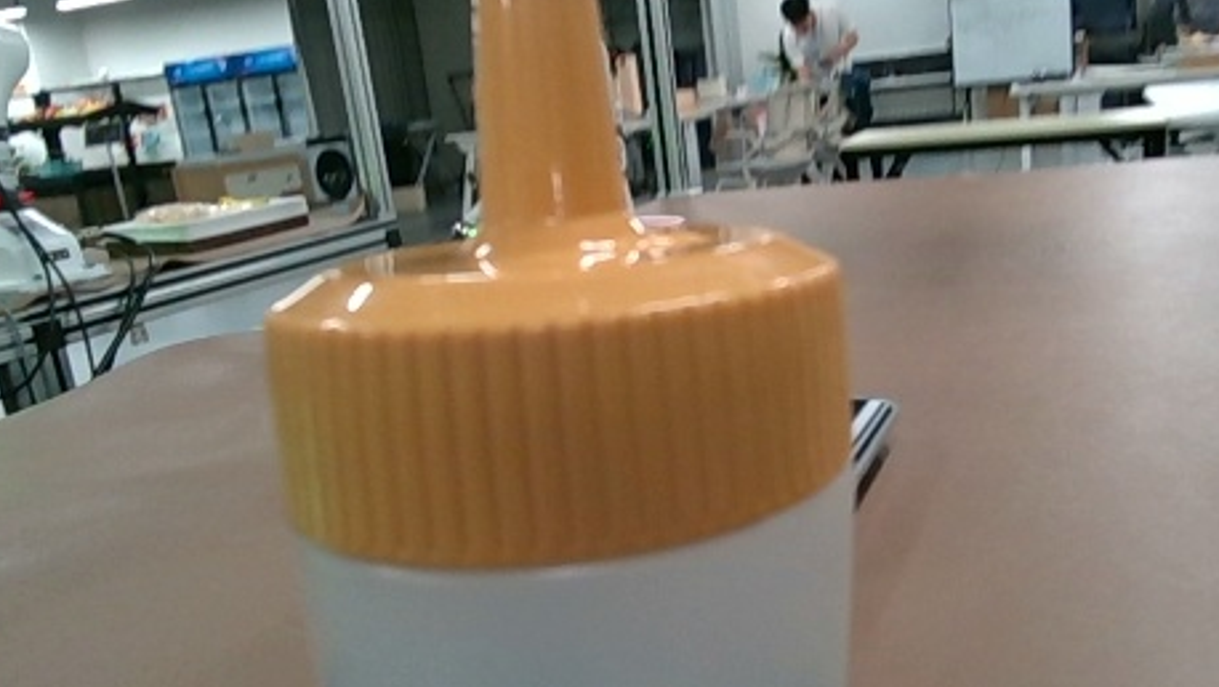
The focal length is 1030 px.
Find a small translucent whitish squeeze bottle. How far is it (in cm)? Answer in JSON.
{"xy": [562, 430], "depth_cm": 7.5}
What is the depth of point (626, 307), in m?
0.077
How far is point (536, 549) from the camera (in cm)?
7.5
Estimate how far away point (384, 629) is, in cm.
8.0
